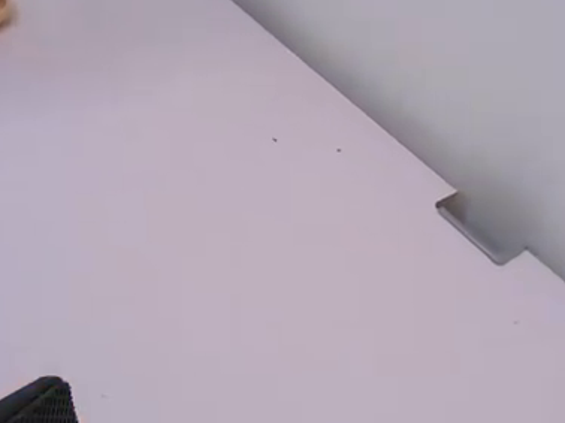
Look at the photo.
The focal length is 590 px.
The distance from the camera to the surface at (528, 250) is 0.413 metres.
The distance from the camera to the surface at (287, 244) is 0.368 metres.
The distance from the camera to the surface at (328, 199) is 0.402 metres.
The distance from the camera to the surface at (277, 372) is 0.304 metres.
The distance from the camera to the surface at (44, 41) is 0.491 metres.
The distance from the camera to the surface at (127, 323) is 0.314 metres.
